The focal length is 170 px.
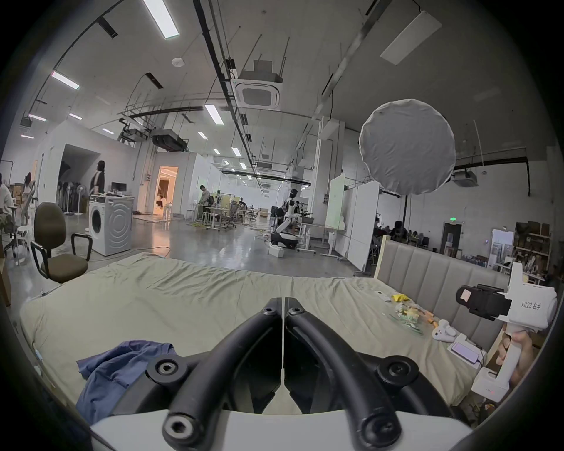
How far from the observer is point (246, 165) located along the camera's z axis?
765.8cm

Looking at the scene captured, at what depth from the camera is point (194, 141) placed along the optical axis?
21.565ft

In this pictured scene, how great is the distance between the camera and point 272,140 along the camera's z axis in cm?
810.3

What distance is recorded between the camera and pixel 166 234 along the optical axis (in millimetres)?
3651

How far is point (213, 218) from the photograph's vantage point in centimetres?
551.2

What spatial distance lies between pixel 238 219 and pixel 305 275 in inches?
197.87

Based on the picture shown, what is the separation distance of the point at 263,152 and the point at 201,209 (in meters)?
4.272

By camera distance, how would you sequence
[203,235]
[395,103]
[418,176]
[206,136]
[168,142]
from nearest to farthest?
[395,103] < [418,176] < [203,235] < [168,142] < [206,136]

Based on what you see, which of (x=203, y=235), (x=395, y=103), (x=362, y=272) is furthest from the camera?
(x=203, y=235)

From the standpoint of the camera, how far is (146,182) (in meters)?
5.591

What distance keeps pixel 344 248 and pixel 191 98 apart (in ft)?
24.651

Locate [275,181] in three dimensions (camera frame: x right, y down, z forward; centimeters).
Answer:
(-28.9, -207.4, 759.8)

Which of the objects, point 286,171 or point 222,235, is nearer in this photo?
point 222,235

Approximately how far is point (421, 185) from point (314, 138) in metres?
6.866

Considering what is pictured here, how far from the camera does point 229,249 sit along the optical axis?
3.484 metres

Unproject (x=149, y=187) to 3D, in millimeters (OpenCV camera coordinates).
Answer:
(-5905, -1710, 5793)

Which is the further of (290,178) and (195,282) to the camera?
(290,178)

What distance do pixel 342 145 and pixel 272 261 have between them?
5.468m

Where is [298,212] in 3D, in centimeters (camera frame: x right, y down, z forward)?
(44.8, -36.9, 446.5)

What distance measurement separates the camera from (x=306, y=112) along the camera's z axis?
559.1 cm

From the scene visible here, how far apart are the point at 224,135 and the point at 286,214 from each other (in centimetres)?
541.4

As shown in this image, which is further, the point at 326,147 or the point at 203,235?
the point at 326,147

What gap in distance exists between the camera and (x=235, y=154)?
7.393 meters
